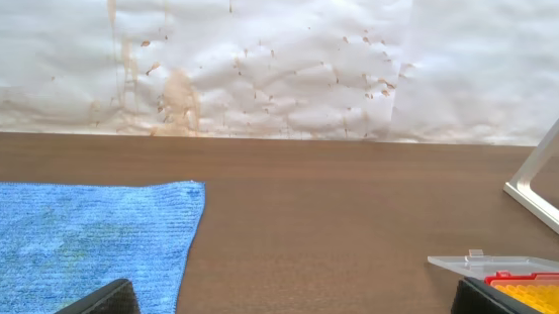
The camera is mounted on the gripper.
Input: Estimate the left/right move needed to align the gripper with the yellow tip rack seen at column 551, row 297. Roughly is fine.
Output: 22 centimeters to the right.
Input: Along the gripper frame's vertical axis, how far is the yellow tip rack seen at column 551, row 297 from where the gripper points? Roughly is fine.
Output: 15 centimeters down.
